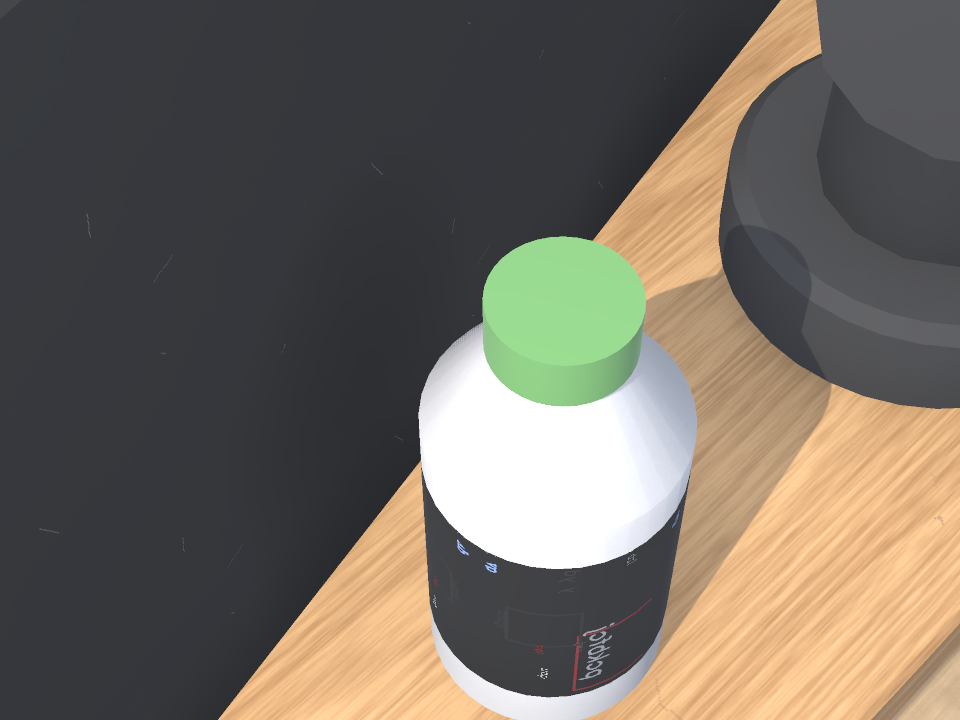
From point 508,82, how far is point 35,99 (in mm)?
160

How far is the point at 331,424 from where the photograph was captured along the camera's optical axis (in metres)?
0.378

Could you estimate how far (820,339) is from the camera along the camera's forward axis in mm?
440

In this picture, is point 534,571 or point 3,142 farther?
point 534,571

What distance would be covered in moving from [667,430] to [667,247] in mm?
159

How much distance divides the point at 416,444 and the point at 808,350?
0.348ft

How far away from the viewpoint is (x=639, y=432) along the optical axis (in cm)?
32.4

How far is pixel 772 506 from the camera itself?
432 millimetres

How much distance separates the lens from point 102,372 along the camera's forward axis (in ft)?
0.928

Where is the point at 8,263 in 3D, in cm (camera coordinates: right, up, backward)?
(-6.8, 1.4, -24.6)

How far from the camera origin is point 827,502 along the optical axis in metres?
0.433

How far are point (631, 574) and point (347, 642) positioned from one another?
92 mm

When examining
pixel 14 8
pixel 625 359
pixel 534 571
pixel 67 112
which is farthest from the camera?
pixel 534 571

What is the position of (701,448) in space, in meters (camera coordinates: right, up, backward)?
(0.058, -0.023, -0.442)

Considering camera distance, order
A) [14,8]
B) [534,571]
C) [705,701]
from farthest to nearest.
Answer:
[705,701] → [534,571] → [14,8]

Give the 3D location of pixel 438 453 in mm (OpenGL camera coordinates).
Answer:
(-8, -18, -335)

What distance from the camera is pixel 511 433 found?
1.053ft

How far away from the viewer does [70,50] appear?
0.776 ft

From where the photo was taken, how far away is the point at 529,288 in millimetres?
313

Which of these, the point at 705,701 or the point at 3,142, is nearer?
the point at 3,142

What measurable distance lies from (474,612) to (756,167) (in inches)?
6.16

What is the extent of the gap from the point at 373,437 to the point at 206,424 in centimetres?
8.4
